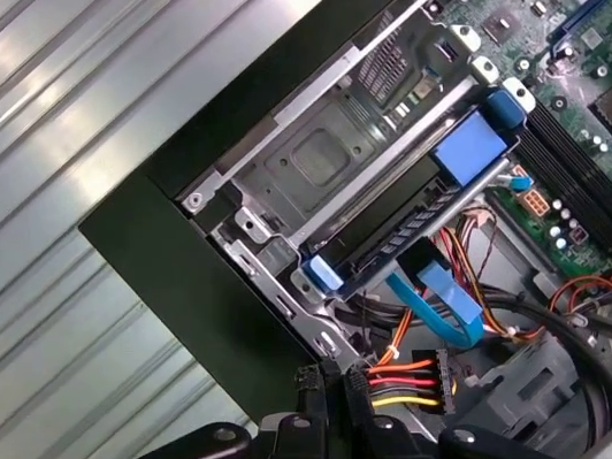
Input: Not the pixel distance, the real one: how far is point (337, 56) from the disk at (385, 230) in cm? Tell me briefly.
Output: Approximately 7.7 centimeters.
Input: Tell me the distance between point (442, 287) and point (305, 85). Give it in cm. Tell me briefly.
Output: Straight line: 10.1 centimeters.
Input: Depth to the disk at (385, 230), please. Give it in cm. Tell me briefly.
Output: I'd say 20.4 centimeters.
Input: What is the Euclidean distance between point (43, 444) and point (289, 375) in cm? Tell me briefly.
Output: Straight line: 29.5 centimeters.
Input: Between point (50, 431) and point (305, 85), which is at greater depth? Tell me briefly.
Output: Point (50, 431) is the farther one.
Input: distance from camera to point (337, 56) in cm? Tell me briefly.
Output: About 18.5 centimeters.
Input: Point (289, 375) is less than 27 centimeters from camera, true? (Y/N)
Output: Y.
